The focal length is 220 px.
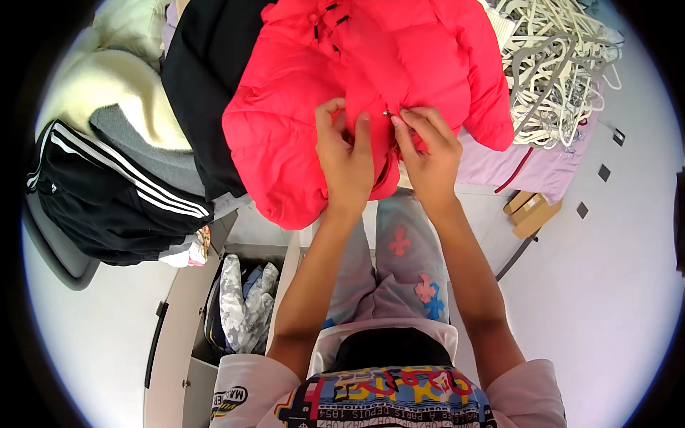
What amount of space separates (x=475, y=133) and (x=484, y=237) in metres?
1.553

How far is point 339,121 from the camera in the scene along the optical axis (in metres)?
0.247

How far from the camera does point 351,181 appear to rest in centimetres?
24.2

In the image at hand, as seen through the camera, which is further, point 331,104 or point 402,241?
point 402,241

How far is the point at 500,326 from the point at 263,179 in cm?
42.9

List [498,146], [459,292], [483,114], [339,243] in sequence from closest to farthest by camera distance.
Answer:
1. [339,243]
2. [459,292]
3. [483,114]
4. [498,146]

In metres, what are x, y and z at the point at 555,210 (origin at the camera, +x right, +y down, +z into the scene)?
(1.606, -0.091, 1.223)

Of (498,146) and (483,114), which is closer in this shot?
(483,114)

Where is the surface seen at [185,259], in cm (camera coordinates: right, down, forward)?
(-92.7, 20.3, 91.3)

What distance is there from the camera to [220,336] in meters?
1.234

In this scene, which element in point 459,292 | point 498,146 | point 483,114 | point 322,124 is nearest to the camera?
point 322,124

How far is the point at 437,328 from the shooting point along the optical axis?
0.401 meters

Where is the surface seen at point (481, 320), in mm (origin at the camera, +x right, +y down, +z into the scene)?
(195, 154, 276)

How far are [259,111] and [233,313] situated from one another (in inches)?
58.80

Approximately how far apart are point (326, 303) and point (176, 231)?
1.480 ft

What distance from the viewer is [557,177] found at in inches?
25.40

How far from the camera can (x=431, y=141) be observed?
0.738 ft

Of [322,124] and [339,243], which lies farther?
[339,243]

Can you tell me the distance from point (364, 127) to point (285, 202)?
0.763ft

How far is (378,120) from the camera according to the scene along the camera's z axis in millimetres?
255

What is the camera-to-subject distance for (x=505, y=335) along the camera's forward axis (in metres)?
0.244

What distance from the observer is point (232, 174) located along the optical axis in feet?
1.132

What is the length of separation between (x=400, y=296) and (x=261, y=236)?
1550mm
